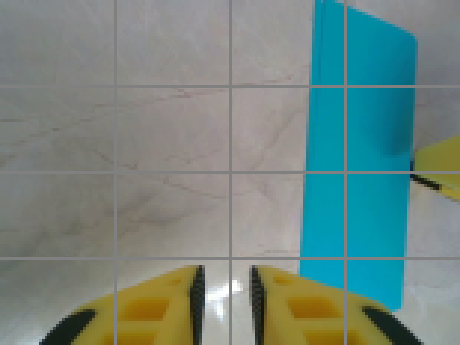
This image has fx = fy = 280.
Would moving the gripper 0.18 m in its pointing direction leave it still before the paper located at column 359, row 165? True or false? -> False.
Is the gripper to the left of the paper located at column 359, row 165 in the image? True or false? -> True.
